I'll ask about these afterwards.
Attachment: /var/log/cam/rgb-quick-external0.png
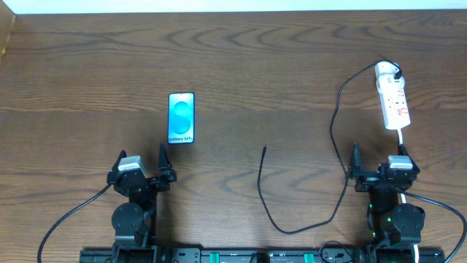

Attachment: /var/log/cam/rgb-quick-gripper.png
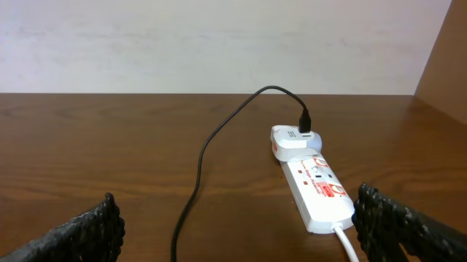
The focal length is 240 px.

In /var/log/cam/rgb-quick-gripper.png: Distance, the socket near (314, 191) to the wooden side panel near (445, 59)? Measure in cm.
53.7 cm
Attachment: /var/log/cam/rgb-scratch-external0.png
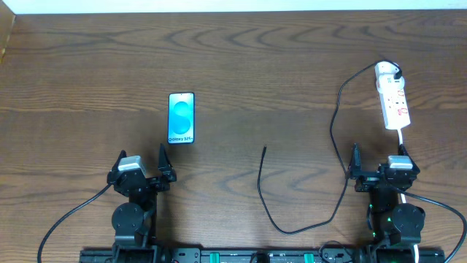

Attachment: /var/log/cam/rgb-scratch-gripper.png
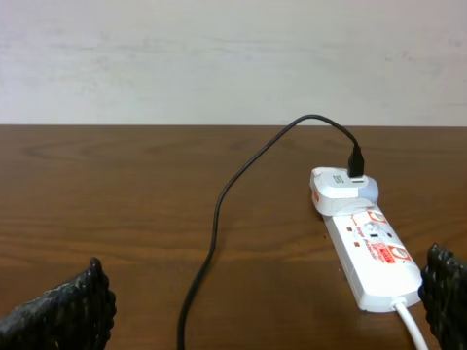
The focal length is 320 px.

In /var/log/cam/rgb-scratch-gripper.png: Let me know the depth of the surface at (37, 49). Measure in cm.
55.1 cm
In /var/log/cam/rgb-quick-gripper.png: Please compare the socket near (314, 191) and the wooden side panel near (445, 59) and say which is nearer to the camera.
the socket
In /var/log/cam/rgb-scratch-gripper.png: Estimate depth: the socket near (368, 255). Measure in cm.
28.6 cm
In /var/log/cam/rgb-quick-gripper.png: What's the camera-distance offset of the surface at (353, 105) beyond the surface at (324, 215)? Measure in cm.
31.3 cm
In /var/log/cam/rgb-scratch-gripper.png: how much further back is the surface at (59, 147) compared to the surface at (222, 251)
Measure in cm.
20.8 cm
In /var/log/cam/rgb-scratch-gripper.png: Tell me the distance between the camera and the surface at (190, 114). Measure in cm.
60.9 cm
